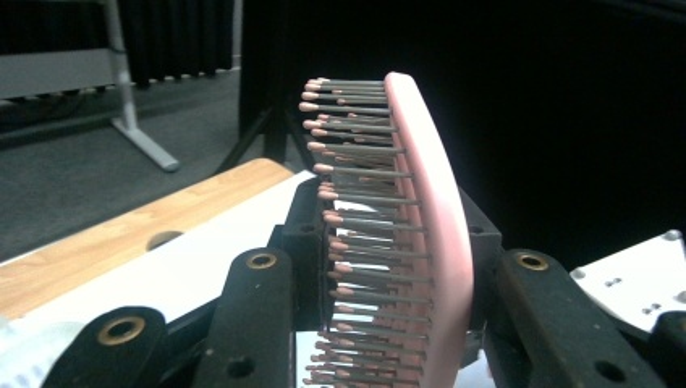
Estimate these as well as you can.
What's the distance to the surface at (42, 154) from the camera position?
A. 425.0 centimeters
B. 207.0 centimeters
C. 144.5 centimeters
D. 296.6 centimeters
C. 144.5 centimeters
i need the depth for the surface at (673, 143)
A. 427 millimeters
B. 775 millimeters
B. 775 millimeters
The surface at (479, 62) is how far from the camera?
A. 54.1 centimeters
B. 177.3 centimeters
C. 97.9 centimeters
C. 97.9 centimeters
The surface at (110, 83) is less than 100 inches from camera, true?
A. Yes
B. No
A. Yes
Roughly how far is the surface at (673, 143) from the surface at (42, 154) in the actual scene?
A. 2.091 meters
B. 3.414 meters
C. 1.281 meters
A. 2.091 meters
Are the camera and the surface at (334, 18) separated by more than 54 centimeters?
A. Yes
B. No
A. Yes
